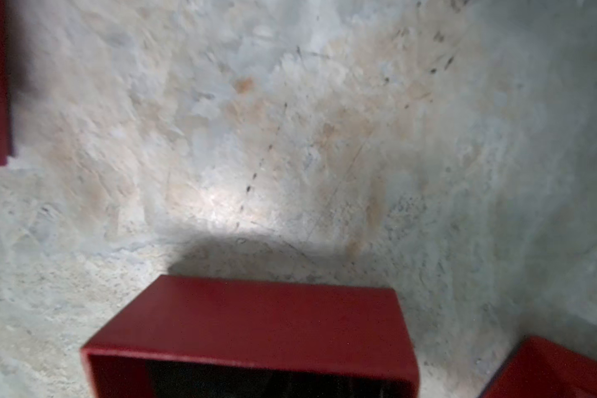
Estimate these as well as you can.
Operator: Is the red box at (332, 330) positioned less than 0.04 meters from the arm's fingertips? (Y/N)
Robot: Y
